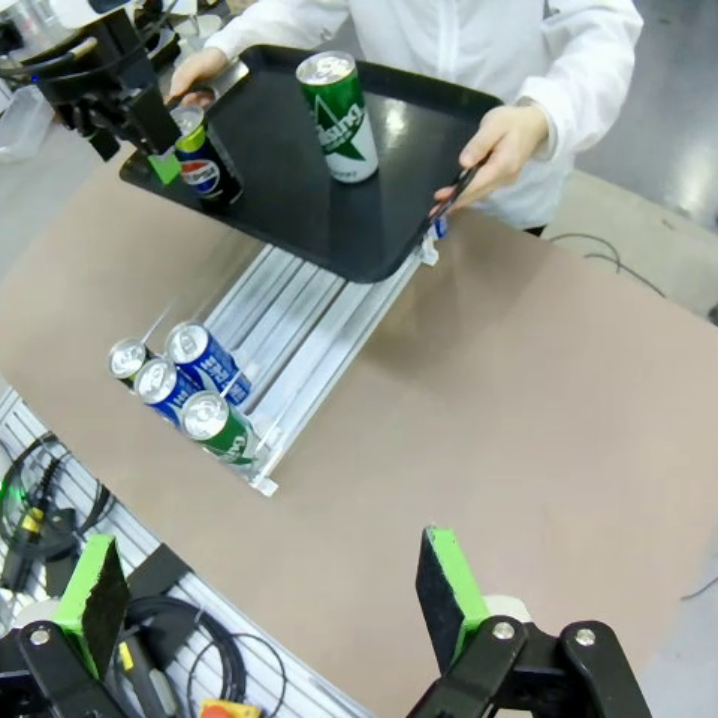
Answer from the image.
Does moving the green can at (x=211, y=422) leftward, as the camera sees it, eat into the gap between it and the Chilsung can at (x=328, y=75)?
No.
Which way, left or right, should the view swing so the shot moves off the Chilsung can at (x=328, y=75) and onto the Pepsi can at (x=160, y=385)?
Left.
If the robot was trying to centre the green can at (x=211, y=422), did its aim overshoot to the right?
Yes.
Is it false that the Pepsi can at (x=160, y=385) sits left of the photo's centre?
No.
